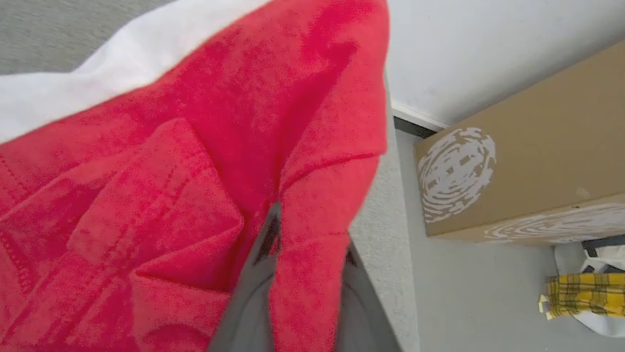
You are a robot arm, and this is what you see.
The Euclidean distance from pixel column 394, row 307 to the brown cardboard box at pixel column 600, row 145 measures 55.3 centimetres.
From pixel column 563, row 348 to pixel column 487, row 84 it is 89.9 centimetres.
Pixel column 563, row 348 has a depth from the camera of 106.8 centimetres.
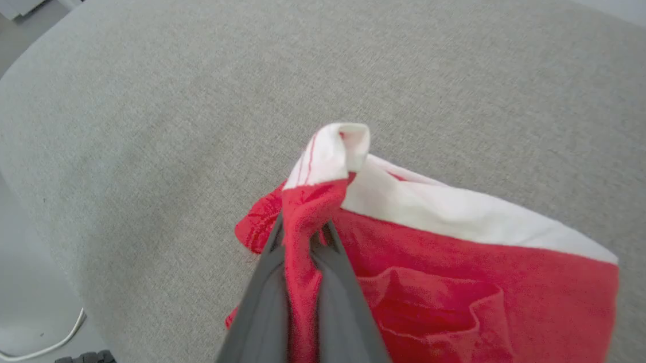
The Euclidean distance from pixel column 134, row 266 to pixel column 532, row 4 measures 37.1 centimetres.
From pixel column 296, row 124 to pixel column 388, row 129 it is 6.6 centimetres.
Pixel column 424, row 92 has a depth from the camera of 20.5 centimetres.
